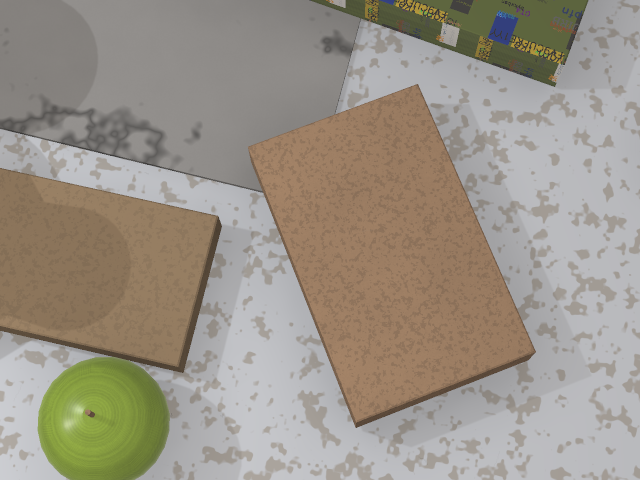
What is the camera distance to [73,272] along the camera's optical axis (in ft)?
1.966

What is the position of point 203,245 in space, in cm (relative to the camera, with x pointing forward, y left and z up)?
(60.2, 5.9, -0.3)

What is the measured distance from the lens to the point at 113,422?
54.4cm

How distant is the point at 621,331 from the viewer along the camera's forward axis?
0.608 m

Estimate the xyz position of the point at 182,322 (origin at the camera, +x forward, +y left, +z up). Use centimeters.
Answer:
(59.2, 6.8, -4.1)

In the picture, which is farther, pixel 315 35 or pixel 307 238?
pixel 315 35

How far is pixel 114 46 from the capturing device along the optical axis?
2.135 ft

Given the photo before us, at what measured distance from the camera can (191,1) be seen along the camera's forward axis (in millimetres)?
657

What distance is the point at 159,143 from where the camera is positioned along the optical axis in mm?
636

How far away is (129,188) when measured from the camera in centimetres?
63.2

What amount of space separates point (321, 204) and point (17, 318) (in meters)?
0.161

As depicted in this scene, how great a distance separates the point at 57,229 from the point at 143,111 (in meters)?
0.082

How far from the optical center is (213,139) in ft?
2.085

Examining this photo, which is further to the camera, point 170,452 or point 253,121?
point 253,121

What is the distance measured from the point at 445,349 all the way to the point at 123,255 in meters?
0.167

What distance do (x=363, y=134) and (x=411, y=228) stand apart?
0.180 ft

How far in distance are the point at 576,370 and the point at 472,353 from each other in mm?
63

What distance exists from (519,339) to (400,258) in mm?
70

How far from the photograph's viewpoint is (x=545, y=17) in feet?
2.026

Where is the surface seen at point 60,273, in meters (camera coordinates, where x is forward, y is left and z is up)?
(0.599, 0.130, -0.017)
